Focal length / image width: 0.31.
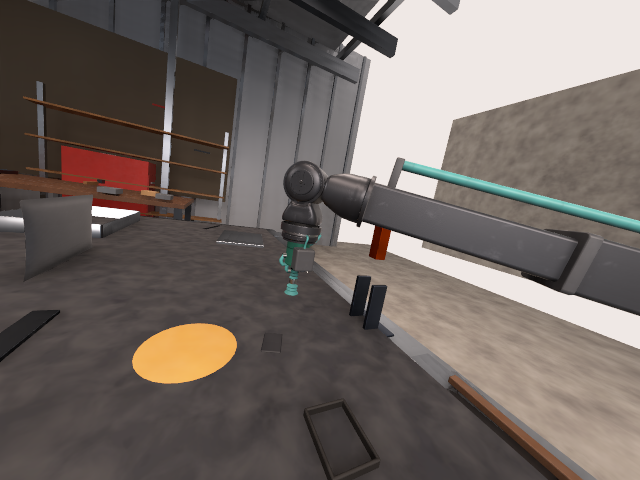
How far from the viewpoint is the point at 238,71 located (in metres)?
4.513

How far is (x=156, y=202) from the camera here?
2.396m

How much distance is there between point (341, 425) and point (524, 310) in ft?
15.520

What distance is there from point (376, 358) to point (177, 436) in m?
0.317

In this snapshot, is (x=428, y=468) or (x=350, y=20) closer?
(x=428, y=468)

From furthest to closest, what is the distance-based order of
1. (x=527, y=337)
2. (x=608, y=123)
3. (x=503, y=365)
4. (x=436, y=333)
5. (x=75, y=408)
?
1. (x=608, y=123)
2. (x=527, y=337)
3. (x=436, y=333)
4. (x=503, y=365)
5. (x=75, y=408)

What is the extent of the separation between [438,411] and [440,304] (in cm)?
335.0

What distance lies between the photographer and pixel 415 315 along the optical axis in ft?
8.871

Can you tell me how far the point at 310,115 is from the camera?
5281 mm

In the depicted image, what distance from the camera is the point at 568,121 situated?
19.400ft

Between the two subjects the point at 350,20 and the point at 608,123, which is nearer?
the point at 350,20

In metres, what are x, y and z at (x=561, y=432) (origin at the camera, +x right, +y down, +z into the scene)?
(1.488, 1.186, 1.383)

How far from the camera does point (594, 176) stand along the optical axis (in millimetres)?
5426

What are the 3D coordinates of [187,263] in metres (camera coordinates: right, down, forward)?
(-0.436, 0.077, 0.738)

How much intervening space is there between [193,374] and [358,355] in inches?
10.77

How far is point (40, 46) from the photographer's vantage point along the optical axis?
3.286 metres

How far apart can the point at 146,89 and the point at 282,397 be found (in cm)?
539.3

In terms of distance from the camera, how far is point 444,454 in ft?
0.878

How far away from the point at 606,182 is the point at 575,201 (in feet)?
2.015

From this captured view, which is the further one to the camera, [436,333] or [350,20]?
[350,20]

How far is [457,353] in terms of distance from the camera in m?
2.048

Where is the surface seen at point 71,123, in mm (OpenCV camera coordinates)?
(-3967, -1860, 3583)

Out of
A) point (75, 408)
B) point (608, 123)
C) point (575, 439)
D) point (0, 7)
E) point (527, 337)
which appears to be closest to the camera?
point (75, 408)
